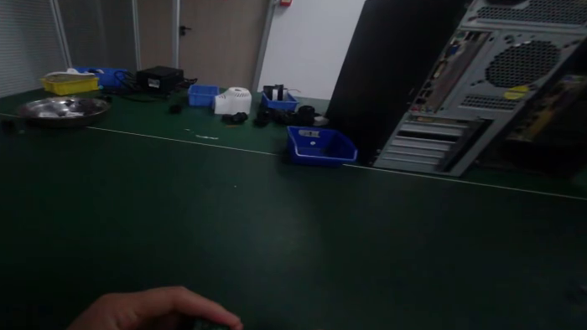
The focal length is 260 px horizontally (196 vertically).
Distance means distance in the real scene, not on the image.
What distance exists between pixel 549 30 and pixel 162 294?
61.7 centimetres

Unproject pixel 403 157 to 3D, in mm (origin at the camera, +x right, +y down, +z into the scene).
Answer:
(205, -26, 588)

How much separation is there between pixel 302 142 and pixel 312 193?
0.148m

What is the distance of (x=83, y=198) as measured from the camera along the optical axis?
488 mm

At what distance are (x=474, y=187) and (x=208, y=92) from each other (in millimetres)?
767

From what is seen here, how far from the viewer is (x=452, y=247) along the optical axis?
719 millimetres

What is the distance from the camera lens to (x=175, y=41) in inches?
104.92

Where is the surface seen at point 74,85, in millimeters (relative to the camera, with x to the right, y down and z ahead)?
(-714, -347, 676)

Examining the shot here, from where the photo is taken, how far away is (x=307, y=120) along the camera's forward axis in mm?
759

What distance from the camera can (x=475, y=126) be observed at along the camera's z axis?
21.62 inches

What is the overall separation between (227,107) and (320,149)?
308mm

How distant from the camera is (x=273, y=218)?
585 millimetres

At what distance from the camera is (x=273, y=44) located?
275.8 centimetres

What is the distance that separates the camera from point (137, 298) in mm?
166

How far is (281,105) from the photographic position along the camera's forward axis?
0.809 metres

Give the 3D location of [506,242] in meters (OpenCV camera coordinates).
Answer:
(0.442, 0.211, 0.753)

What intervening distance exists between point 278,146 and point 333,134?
127 millimetres
